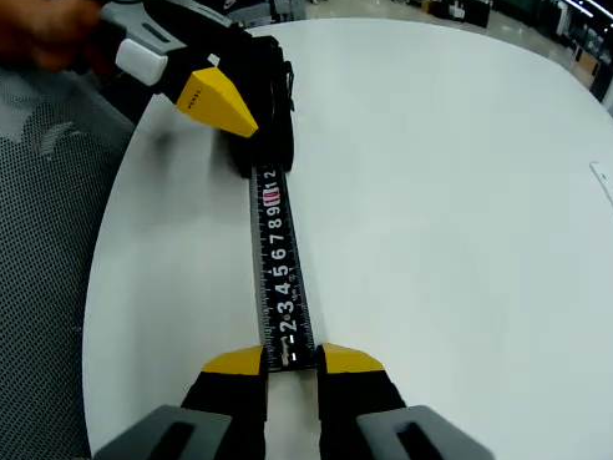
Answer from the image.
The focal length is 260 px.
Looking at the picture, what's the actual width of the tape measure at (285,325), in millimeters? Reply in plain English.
To grasp the tape measure at (285,325), the gripper must open about 24 millimeters.
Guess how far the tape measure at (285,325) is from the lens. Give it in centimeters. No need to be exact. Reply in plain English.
Relative to the camera, the tape measure at (285,325) sits at a depth of 12 centimeters.
